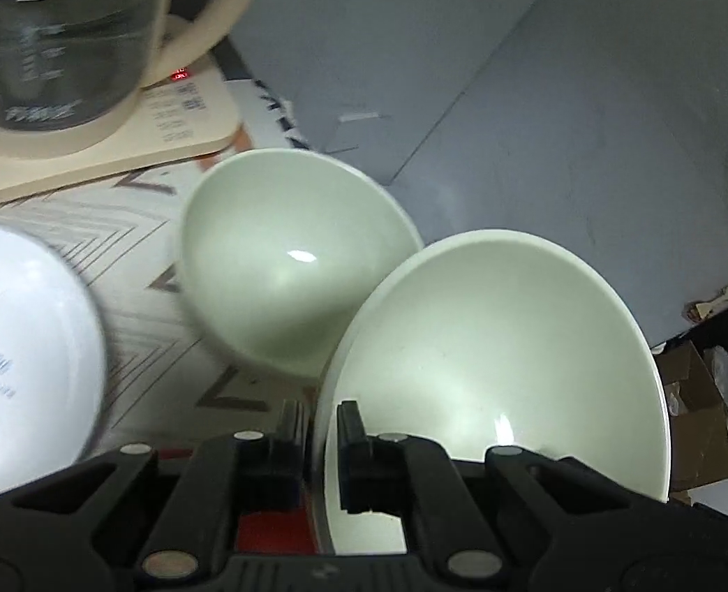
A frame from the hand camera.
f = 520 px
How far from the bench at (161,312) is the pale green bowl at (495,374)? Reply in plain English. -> ~20.7 cm
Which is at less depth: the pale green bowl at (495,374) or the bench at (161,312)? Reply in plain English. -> The pale green bowl is closer to the camera.
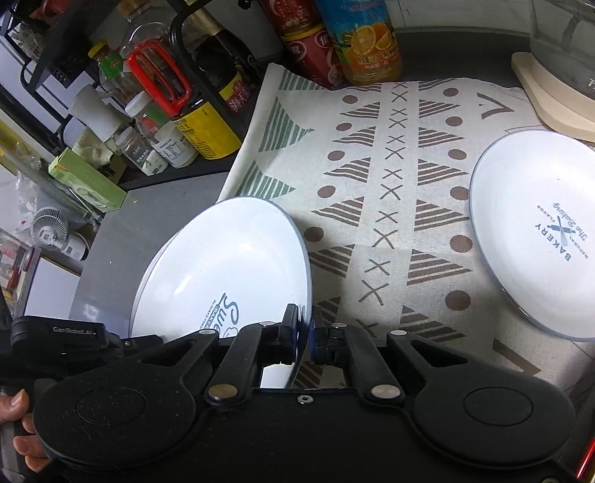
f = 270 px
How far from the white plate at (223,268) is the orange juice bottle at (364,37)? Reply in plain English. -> ~28.4 cm
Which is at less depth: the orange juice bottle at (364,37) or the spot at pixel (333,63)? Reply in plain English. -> The orange juice bottle at (364,37) is closer to the camera.
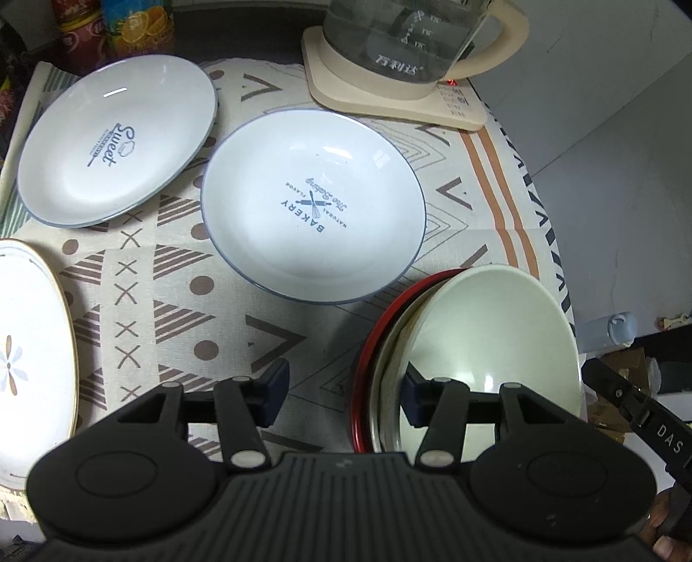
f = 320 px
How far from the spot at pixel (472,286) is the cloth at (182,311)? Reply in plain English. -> ~19.3 cm
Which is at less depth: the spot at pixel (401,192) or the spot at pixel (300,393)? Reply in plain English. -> The spot at pixel (300,393) is closer to the camera.
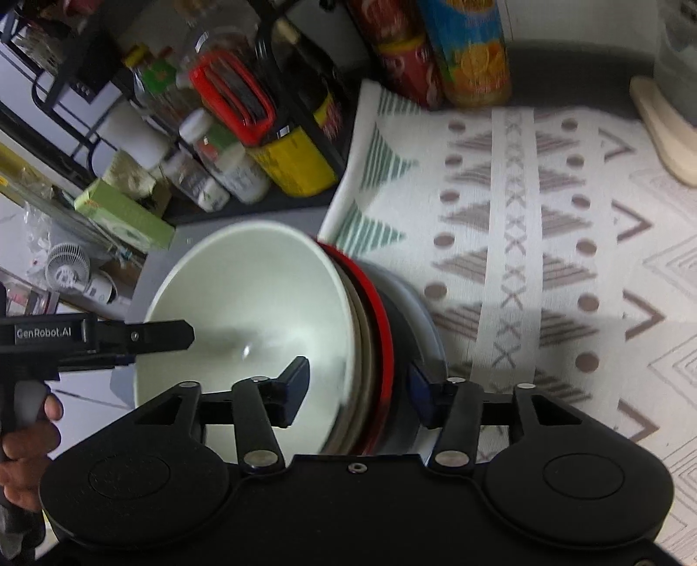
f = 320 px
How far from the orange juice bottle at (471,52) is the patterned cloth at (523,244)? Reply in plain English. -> ~19.1 cm
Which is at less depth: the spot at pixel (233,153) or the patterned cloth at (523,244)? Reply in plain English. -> The patterned cloth at (523,244) is closer to the camera.
